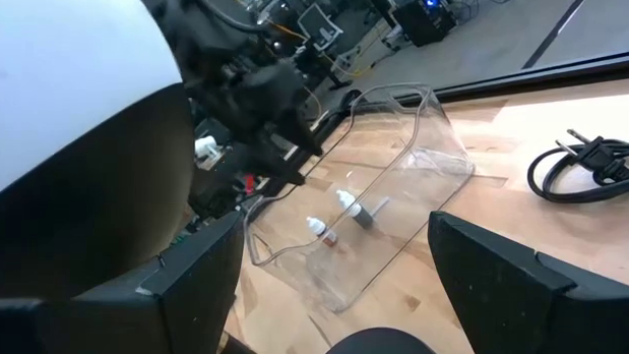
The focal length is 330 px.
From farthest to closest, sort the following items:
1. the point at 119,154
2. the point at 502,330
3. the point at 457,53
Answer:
the point at 457,53 → the point at 119,154 → the point at 502,330

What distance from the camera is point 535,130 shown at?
1.094 ft

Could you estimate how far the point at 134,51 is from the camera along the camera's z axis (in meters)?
0.115

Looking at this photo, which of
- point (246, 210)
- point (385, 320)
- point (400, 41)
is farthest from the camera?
point (400, 41)

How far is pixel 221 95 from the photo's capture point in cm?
35.3

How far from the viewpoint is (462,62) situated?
2.523 meters

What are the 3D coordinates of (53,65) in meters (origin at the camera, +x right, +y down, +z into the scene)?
(-0.079, -0.034, 0.098)

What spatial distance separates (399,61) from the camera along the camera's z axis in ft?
12.045

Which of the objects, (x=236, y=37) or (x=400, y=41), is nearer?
(x=236, y=37)

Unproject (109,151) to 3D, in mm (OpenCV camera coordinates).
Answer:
(-67, -8, 107)

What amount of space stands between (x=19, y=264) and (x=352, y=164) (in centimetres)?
52.5

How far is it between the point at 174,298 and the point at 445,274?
0.080 metres

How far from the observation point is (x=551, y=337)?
0.064 m

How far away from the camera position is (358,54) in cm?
488.8

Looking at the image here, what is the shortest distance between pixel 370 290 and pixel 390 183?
0.165 metres

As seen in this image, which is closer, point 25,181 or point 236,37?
point 25,181

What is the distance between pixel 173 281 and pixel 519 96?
1.434 ft

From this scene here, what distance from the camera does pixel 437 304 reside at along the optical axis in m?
0.278

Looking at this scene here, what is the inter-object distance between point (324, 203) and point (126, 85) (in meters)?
0.471

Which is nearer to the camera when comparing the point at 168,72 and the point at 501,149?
the point at 168,72

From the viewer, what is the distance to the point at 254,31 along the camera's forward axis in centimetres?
31.8

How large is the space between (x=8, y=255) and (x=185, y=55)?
0.830 ft

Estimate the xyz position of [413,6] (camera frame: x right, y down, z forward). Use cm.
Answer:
(94.9, -163.9, 315.7)
